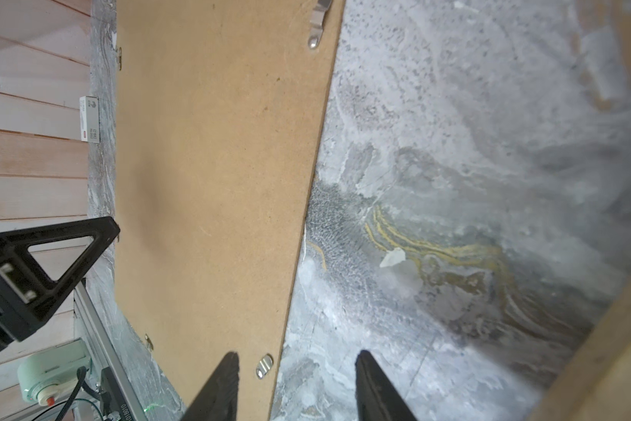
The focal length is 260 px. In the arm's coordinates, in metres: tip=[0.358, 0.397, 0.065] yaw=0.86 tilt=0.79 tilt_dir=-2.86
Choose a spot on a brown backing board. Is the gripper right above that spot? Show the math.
Brown backing board: pixel (216, 152)
Going straight down, the gripper lands at: (354, 319)
Error right in the picture ≈ -0.112 m
Error up in the picture ≈ 0.090 m
Picture right, in the arm's axes = (cos(yaw), sin(yaw)) = (cos(0.86), sin(0.86)) = (0.652, 0.758)
Picture up, in the arm's axes = (-sin(yaw), cos(yaw)) = (-0.758, 0.652)
Move = error right × picture right + error up × picture up = -0.112 × (0.652, 0.758) + 0.090 × (-0.758, 0.652) = (-0.141, -0.026) m
Goal = tip + move = (0.358, 0.397) + (-0.141, -0.026) = (0.217, 0.371) m
Distance to move = √((-0.141)² + (-0.026)²) = 0.143 m
Lined up (within 0.02 m)? 0.143 ≥ 0.02, so no
